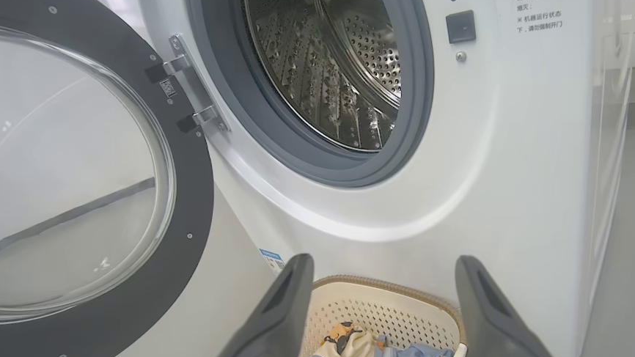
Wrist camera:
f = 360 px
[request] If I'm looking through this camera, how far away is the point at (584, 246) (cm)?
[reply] The z-distance from the camera to the point at (584, 246) is 30.2 cm.
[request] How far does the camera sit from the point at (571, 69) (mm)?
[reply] Along the camera's viewing axis, the point at (571, 69) is 240 mm out.
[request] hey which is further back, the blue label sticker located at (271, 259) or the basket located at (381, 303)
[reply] Between the blue label sticker located at (271, 259) and the basket located at (381, 303), the object deeper in the scene is the blue label sticker.
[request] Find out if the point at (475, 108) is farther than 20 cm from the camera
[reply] yes
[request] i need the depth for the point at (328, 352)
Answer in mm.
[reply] The range from the camera to the point at (328, 352) is 490 mm.
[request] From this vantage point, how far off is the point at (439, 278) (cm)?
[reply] The point at (439, 278) appears at a camera distance of 44.6 cm.
